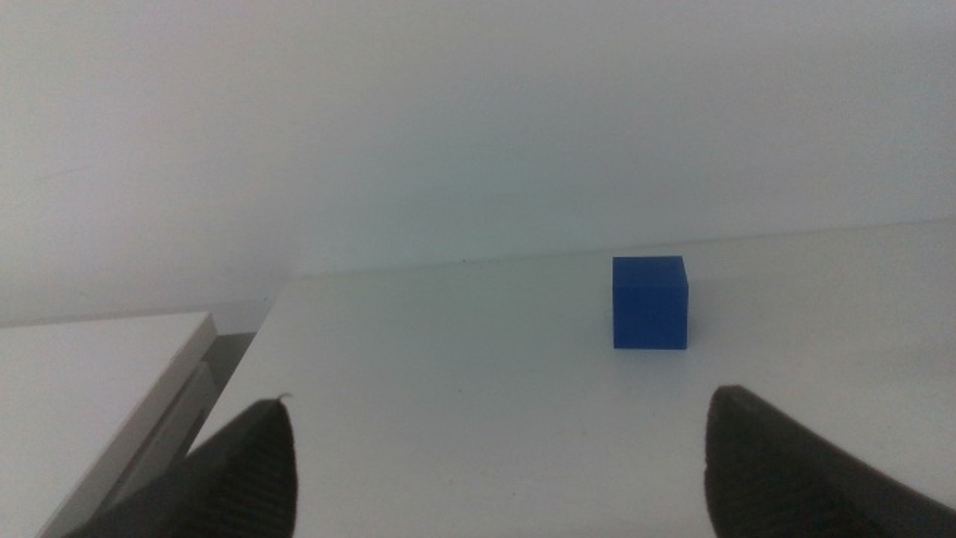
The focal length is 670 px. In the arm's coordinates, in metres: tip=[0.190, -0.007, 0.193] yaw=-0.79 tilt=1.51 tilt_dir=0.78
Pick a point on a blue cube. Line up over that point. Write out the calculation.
Blue cube: pixel (649, 277)
Spot straight below the gripper: below the picture
Offset right in the picture ≈ 0.108 m
Offset up in the picture ≈ 0.335 m
Picture right, in the arm's axes = (cos(yaw), sin(yaw)) = (cos(-0.79), sin(-0.79)) = (0.704, -0.710)
Picture up, in the arm's axes = (-sin(yaw), cos(yaw)) = (0.710, 0.704)
Move = offset right × picture right + offset up × picture up = 0.108 × (0.704, -0.710) + 0.335 × (0.710, 0.704) = (0.314, 0.159) m
Target = tip + move = (0.190, -0.007) + (0.314, 0.159) = (0.504, 0.152) m
Length of the move = √(0.314² + 0.159²) = 0.352 m
Lined up to begin with (within 0.02 m)? 0.352 ≥ 0.02, so no
